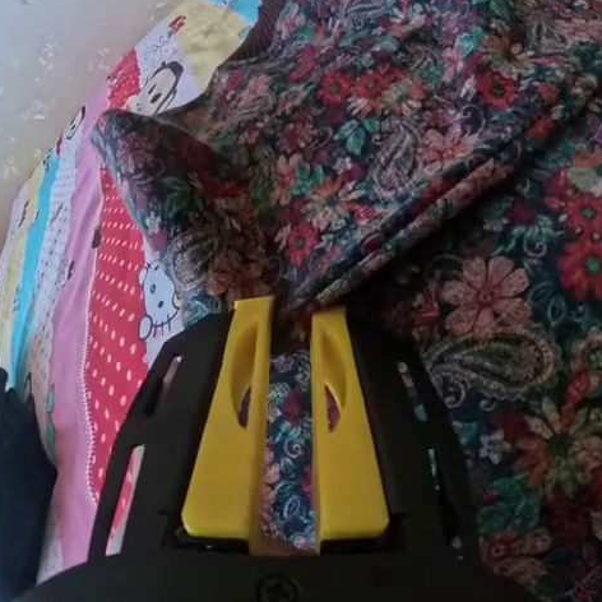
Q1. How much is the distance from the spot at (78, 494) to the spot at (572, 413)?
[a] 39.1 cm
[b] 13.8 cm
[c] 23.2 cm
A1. a

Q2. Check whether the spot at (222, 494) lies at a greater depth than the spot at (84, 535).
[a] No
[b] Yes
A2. a

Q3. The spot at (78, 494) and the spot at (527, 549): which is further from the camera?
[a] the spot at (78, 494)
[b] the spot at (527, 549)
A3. a

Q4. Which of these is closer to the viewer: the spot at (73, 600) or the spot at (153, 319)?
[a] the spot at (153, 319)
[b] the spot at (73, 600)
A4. b

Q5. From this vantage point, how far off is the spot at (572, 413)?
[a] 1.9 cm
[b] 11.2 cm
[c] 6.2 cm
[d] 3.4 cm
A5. b

